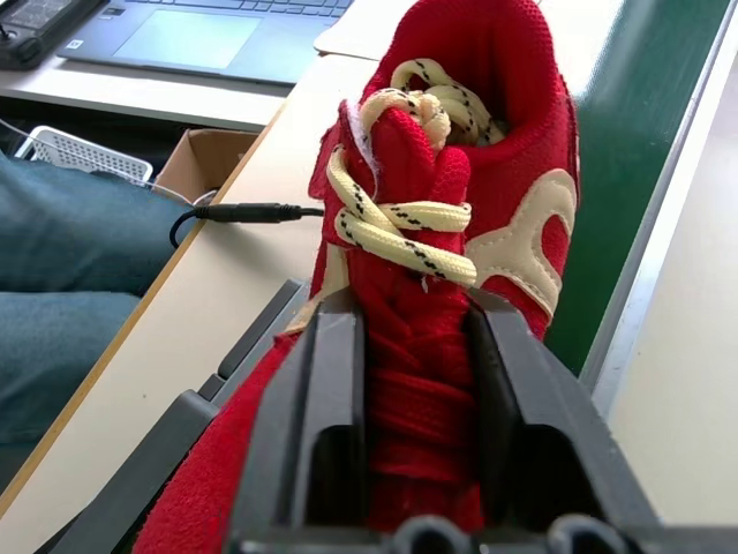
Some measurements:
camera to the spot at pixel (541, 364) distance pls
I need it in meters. About 0.066 meters from the camera.
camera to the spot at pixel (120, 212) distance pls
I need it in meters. About 0.392 meters from the camera.
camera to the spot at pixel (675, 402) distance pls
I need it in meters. About 0.179 meters from the camera.
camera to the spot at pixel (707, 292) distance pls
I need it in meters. About 0.206 meters from the camera.
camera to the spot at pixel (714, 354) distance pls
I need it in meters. About 0.189 meters from the camera.
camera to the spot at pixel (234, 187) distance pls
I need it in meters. About 0.258 meters from the camera.
